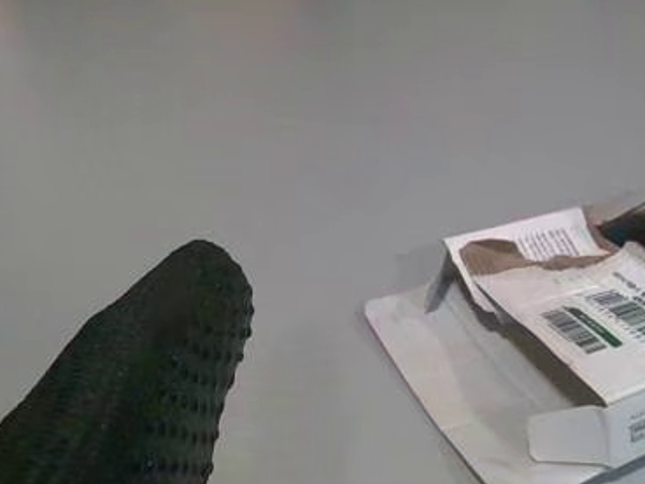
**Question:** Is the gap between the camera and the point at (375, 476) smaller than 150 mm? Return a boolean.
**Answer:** False

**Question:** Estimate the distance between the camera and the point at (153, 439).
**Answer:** 72 mm

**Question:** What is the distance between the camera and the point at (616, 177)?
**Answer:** 329 mm

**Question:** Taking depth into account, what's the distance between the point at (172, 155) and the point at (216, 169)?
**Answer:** 32 mm

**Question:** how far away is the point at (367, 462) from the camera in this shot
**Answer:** 204 mm

